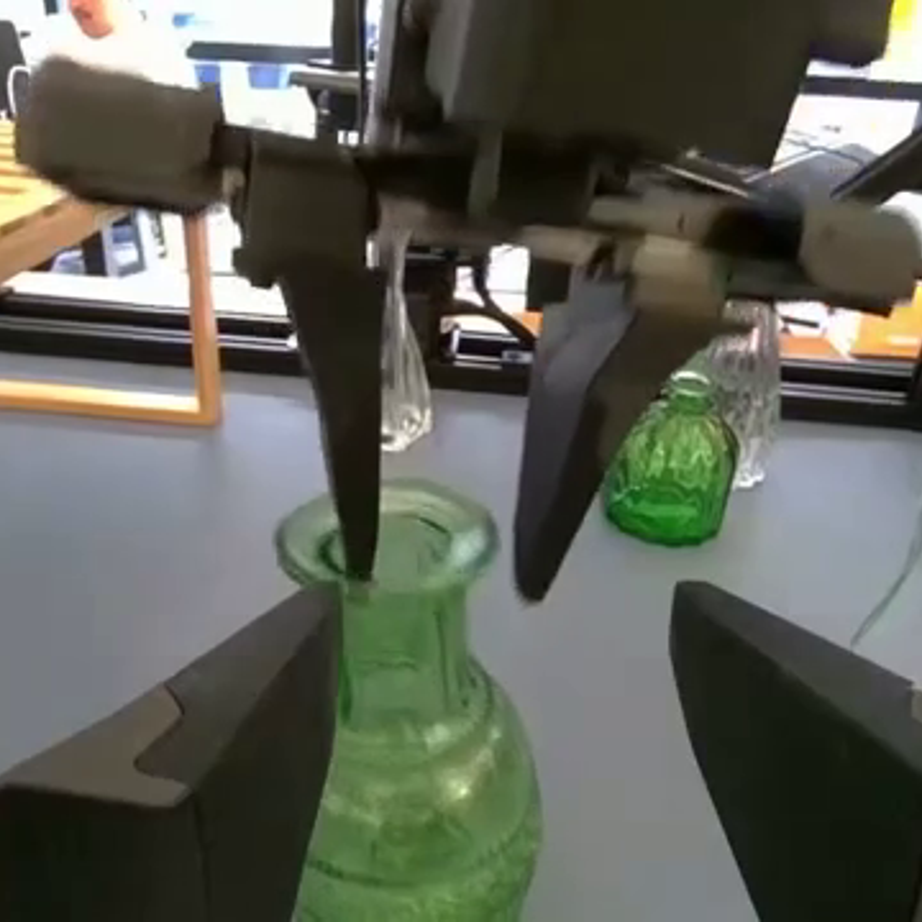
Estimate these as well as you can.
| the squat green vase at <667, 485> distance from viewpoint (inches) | 16 |
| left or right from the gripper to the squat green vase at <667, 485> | right |
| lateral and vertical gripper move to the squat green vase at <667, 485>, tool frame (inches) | 4 right, 4 down |
